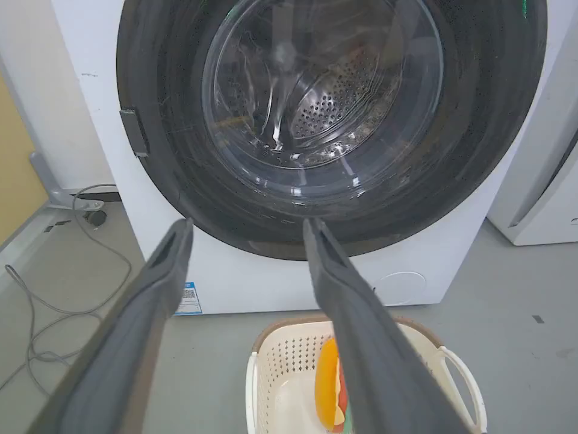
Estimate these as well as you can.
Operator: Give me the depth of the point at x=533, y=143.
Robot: Roughly 29.8 inches.
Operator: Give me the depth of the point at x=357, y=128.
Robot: Roughly 18.2 inches.
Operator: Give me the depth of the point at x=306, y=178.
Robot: Roughly 19.3 inches.
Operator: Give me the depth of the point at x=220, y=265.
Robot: Roughly 21.7 inches.
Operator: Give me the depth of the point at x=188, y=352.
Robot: Roughly 24.0 inches.
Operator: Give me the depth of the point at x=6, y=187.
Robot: Roughly 30.0 inches.
